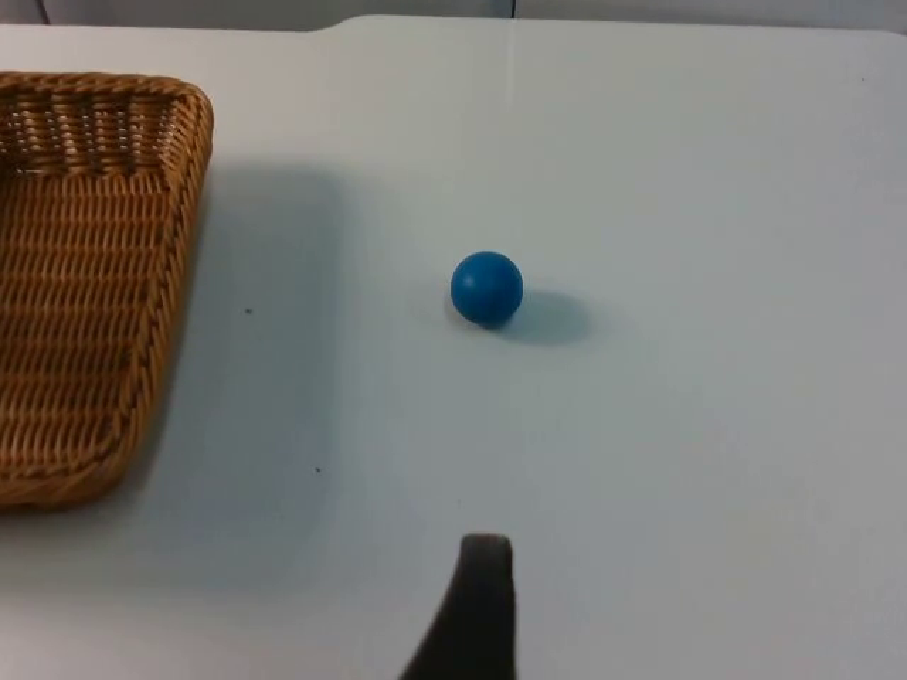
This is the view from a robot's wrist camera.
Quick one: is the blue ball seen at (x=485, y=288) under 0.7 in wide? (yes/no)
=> no
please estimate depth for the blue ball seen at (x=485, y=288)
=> That's 49.6 cm.
